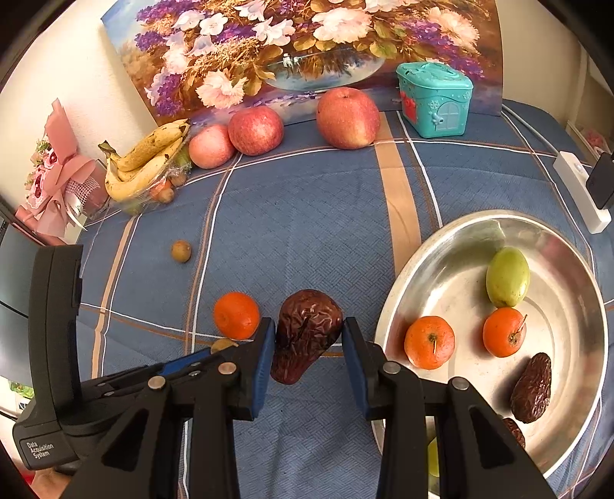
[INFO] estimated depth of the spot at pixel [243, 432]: 6 in
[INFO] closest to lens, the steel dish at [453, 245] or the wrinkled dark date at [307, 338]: the wrinkled dark date
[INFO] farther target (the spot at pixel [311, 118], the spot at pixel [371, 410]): the spot at pixel [311, 118]
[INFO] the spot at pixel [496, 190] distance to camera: 7 in
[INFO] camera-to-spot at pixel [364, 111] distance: 8 in
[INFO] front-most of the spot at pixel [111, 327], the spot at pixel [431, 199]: the spot at pixel [431, 199]
